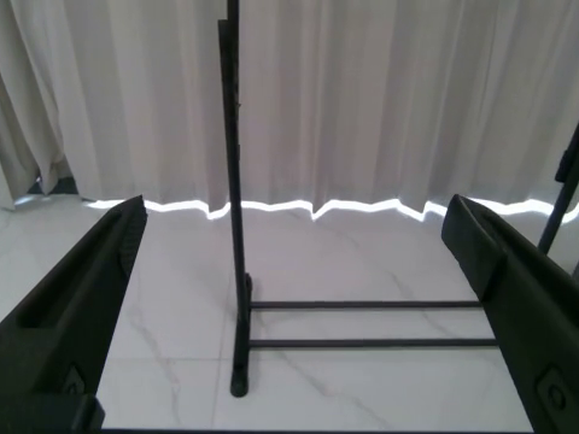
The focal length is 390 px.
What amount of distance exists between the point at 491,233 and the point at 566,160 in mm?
839

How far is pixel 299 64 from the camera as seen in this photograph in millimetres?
1394

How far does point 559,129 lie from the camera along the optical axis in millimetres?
1571

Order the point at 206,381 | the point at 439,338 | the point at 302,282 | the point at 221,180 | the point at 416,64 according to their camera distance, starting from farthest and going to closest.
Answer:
the point at 221,180 > the point at 416,64 > the point at 302,282 > the point at 439,338 > the point at 206,381

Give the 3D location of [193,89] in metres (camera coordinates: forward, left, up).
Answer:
(1.413, 0.350, 0.465)

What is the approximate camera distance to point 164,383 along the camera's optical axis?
86.7 centimetres

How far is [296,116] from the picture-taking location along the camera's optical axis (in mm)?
1488

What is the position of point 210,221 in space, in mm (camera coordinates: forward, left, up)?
(1502, 305, -17)

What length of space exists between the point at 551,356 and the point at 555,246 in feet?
5.150

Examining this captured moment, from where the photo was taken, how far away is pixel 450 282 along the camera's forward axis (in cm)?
126.0

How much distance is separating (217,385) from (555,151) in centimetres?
155.9

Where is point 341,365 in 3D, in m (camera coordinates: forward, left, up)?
(0.952, -0.126, -0.360)

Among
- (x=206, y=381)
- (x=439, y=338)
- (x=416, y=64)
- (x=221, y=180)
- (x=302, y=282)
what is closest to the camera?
(x=206, y=381)

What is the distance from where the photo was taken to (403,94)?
146.0 centimetres

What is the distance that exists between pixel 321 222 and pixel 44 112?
117.4 centimetres

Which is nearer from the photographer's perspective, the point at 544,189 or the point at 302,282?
the point at 302,282

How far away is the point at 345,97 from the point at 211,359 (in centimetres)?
102.4

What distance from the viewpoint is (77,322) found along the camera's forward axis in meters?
0.140

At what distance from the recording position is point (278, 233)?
1464 millimetres

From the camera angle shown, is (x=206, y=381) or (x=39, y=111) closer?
(x=206, y=381)

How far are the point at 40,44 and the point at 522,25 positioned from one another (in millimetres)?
1653

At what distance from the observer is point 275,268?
4.217ft
